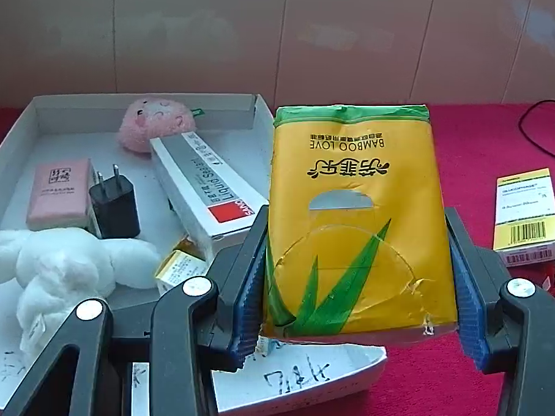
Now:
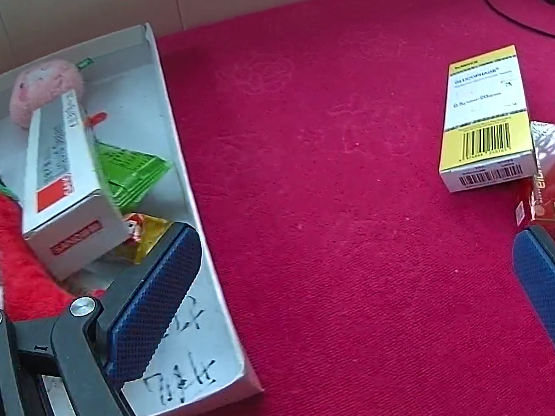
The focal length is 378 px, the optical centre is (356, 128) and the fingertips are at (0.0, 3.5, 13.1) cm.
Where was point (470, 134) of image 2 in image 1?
[516, 227]
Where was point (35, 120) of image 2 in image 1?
[160, 148]
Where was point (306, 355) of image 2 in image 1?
[399, 365]
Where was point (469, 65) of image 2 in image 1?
[514, 179]
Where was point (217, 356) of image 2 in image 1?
[332, 360]
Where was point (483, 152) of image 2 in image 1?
[526, 239]
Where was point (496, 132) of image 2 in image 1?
[536, 227]
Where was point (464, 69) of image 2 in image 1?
[510, 182]
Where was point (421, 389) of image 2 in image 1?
[479, 394]
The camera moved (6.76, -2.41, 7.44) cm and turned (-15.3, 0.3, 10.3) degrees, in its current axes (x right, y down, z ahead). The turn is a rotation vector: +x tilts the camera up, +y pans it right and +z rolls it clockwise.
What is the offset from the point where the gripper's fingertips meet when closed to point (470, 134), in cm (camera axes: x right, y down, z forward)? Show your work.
Same point in image 1: (516, 227)
Lens distortion: too large to triangulate
Estimated depth ≈ 22.2 cm
Right of the camera ≈ 7.0 cm
Down from the camera ≈ 0.3 cm
From the fingertips = (right, down, depth) - fingertips = (7.0, 0.3, 22.2) - (0.0, 3.5, 13.1) = (7.0, -3.2, 9.1) cm
Between the fingers? no
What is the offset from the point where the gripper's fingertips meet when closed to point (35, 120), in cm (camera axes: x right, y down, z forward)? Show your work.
Same point in image 1: (160, 148)
Lens distortion: too large to triangulate
Estimated depth ≈ 19.7 cm
Right of the camera ≈ -22.8 cm
Down from the camera ≈ -0.6 cm
From the fingertips = (right, down, depth) - fingertips = (-22.8, -0.6, 19.7) - (0.0, 3.5, 13.1) = (-22.8, -4.1, 6.6) cm
Between the fingers? no
